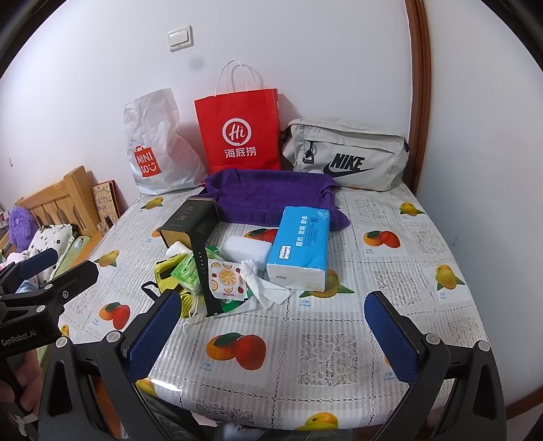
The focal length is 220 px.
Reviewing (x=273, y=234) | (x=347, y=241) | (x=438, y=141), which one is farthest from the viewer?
(x=438, y=141)

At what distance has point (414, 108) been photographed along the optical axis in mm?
566

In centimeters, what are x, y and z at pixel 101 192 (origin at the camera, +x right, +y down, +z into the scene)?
(-83.0, -14.8, 80.5)

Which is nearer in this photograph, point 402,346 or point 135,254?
point 402,346

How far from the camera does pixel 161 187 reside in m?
0.621

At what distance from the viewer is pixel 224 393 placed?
0.200 m

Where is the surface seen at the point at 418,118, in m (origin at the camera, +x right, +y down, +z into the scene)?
(0.516, -0.366, 0.566)

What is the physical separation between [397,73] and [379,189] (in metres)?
0.436

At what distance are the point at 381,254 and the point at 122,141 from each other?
3.272 ft

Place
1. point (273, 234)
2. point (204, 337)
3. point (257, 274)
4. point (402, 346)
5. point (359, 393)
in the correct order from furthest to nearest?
point (273, 234), point (257, 274), point (204, 337), point (359, 393), point (402, 346)

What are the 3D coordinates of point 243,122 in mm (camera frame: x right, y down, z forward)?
(-80, -278, 565)

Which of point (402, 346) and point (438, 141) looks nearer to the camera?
point (402, 346)

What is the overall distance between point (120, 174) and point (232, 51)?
27.96 inches

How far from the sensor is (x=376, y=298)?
93 mm

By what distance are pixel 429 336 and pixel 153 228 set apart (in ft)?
1.902

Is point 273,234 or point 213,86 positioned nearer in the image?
point 273,234

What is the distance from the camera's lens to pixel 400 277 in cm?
32.6

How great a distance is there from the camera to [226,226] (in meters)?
0.484

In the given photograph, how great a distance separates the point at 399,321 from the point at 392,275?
0.309 meters

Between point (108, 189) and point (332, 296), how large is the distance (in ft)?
3.379

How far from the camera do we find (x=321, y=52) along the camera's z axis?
518 mm

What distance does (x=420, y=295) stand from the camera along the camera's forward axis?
284mm

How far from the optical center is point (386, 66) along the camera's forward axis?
0.510 m
